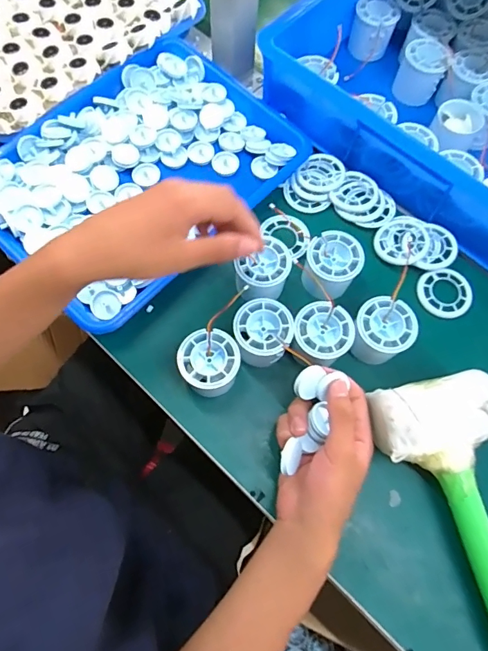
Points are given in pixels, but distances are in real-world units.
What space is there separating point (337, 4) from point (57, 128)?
1.172ft

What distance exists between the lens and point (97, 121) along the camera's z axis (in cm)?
51.3

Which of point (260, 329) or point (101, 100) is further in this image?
point (101, 100)

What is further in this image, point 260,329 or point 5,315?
point 260,329

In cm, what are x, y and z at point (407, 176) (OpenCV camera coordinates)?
(18.8, -17.1, 50.6)

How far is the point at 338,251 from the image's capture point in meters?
0.441

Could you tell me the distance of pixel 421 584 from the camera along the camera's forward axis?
38.4cm

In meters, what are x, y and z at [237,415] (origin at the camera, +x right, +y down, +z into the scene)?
(-0.006, 0.088, 0.425)

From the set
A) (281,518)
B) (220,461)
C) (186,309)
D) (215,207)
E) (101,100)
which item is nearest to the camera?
(215,207)

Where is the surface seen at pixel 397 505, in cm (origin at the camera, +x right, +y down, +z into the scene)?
(14.2, 16.6, 40.4)

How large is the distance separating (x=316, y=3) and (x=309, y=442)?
0.482 m

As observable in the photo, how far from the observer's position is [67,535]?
1.102 feet

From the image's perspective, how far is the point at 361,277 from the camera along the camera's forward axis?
48.3cm

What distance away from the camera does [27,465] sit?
41.4 centimetres

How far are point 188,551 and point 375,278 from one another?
400 millimetres

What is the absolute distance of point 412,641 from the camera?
14.44 inches

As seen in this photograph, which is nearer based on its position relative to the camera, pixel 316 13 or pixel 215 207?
pixel 215 207

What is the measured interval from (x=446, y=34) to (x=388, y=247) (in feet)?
0.957

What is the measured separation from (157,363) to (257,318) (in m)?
0.117

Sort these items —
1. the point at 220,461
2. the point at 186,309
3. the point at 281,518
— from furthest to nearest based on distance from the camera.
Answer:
the point at 186,309 > the point at 220,461 > the point at 281,518

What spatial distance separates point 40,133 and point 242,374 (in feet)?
1.175

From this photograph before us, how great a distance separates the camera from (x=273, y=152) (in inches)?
20.55

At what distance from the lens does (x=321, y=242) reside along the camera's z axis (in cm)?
43.7
